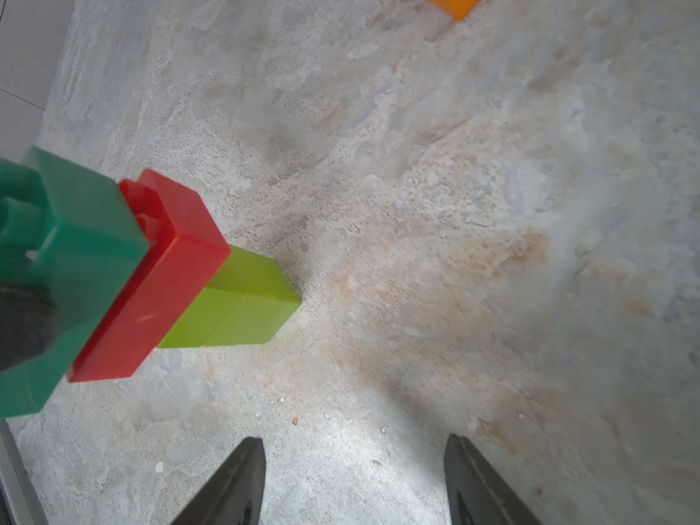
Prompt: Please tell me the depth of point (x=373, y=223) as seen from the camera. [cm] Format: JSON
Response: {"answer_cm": 14}

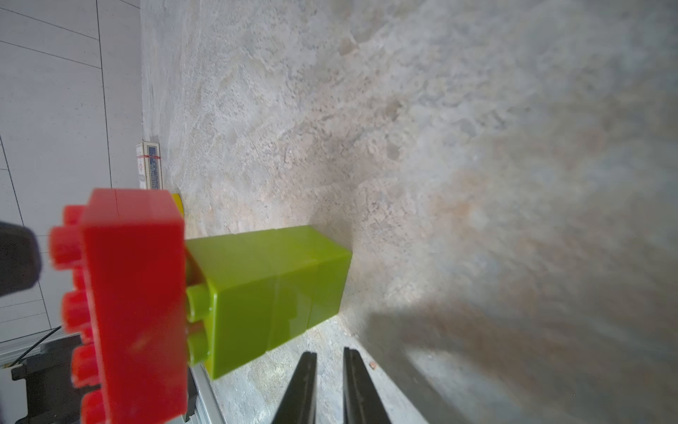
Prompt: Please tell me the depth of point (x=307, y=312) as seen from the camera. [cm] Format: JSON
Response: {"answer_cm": 9}

